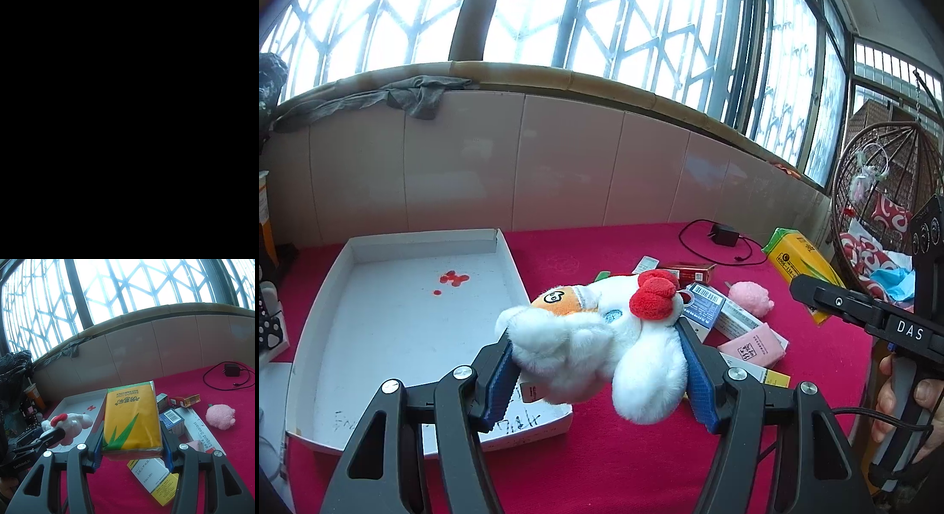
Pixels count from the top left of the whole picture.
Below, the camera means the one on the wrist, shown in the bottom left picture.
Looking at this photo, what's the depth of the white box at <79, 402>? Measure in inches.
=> 21.5 inches
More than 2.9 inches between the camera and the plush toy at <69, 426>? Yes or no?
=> Yes
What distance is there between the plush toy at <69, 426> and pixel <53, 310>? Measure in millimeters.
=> 852 millimeters
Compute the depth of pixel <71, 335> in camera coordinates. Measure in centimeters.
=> 69.0 centimeters
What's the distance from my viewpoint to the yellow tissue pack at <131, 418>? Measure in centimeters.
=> 9.8 centimeters
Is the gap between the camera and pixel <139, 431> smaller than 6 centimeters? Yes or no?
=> No
